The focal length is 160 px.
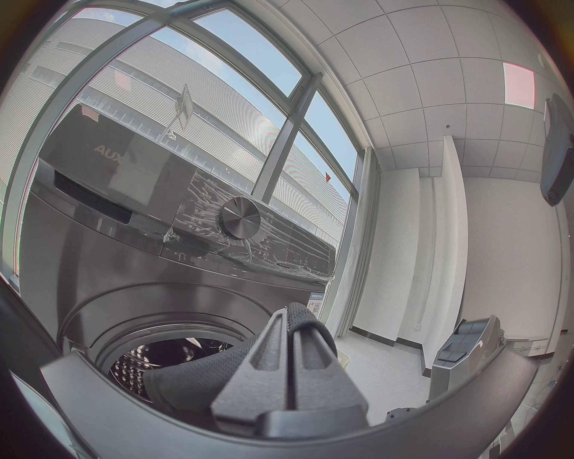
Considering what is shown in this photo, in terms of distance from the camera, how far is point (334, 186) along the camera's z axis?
6.201 ft

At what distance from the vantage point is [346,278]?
5.793 feet

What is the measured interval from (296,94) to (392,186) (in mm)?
2200

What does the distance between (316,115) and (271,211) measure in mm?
1832

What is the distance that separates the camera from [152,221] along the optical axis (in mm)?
137

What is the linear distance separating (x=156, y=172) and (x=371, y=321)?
2655 mm

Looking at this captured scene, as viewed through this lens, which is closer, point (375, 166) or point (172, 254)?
point (172, 254)

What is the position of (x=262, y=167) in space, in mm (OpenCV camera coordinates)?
(-190, -483, 1159)

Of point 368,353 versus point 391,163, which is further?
point 391,163

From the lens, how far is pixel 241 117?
100.3cm

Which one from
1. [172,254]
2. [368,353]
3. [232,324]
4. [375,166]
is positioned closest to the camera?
[172,254]

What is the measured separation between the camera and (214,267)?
193mm

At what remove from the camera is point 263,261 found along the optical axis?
0.241m

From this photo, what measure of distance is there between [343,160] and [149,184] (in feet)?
7.481

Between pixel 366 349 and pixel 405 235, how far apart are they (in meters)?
1.702

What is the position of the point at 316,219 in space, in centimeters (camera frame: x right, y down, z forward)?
(31.9, -10.6, 166.9)

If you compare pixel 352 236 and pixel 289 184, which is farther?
pixel 352 236

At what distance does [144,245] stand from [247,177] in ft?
3.444

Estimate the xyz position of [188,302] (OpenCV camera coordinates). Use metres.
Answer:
(-0.135, 0.101, 0.179)

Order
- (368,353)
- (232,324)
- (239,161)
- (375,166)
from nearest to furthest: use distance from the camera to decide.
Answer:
(232,324) < (239,161) < (368,353) < (375,166)

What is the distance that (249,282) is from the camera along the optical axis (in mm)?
232

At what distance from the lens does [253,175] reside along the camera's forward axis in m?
1.132

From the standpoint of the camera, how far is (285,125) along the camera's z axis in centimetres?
122.9
